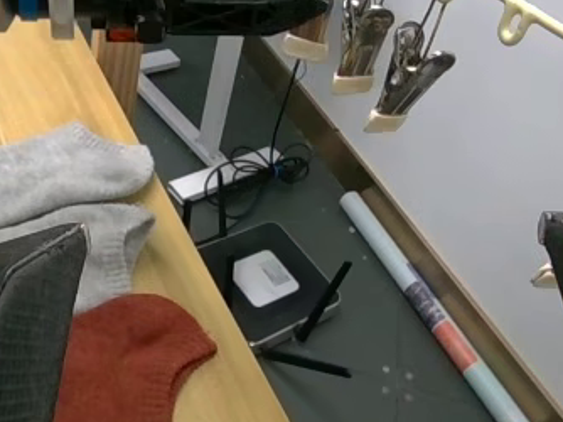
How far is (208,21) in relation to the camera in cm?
30.6

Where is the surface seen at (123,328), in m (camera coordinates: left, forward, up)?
(0.094, 0.396, -0.070)

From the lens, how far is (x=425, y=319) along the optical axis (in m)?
1.25

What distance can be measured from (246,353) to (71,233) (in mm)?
327

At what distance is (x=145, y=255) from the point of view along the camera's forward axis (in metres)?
0.44

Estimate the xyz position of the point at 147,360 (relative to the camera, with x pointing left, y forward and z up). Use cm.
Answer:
(7.8, 38.8, -8.7)

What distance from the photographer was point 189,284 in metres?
0.44

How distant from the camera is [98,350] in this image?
15.07 inches

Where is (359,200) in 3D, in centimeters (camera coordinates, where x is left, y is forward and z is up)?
(-16.6, 141.1, 2.4)

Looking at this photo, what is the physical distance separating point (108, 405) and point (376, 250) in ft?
3.37

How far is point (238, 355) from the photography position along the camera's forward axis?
0.41 m

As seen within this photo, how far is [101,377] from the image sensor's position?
1.222 feet

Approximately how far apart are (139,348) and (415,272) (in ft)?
3.19

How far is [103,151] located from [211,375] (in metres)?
0.19

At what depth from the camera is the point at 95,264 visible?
0.41 metres

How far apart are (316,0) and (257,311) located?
87.4cm

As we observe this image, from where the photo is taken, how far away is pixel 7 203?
43.3 centimetres

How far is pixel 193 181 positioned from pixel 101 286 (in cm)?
93.8
